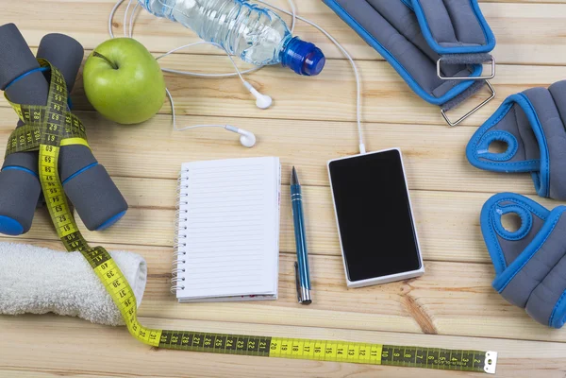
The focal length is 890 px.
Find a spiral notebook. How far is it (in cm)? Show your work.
Position in the image: (228, 230)
Edges: (219, 300), (238, 160)
Apparent size = √((238 − 219)² + (300 − 160)²) = 141 px
Real size ≈ 13.8 cm
Depth = focal length × real size / apparent size = 890 × 13.8 / 141 = 87.1 cm
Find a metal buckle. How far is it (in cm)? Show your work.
Position in the image: (466, 77)
Edges: (437, 73), (494, 73)
Apparent size = 494 − 437 = 57 px
Real size ≈ 5.8 cm
Depth = focal length × real size / apparent size = 890 × 5.8 / 57 = 90.6 cm
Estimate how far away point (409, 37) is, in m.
0.918
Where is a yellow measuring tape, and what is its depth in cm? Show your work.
Position in the image: (71, 131)
Edges: (7, 154), (493, 369)
Apparent size = √((493 − 7)² + (369 − 154)²) = 531 px
Real size ≈ 50.7 cm
Depth = focal length × real size / apparent size = 890 × 50.7 / 531 = 85.0 cm
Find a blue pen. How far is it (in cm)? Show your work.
Position in the image: (300, 242)
Edges: (293, 166), (305, 303)
Apparent size = √((305 − 293)² + (303 − 166)²) = 138 px
Real size ≈ 13.3 cm
Depth = focal length × real size / apparent size = 890 × 13.3 / 138 = 85.8 cm
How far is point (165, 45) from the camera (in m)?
0.958
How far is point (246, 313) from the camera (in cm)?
85.6
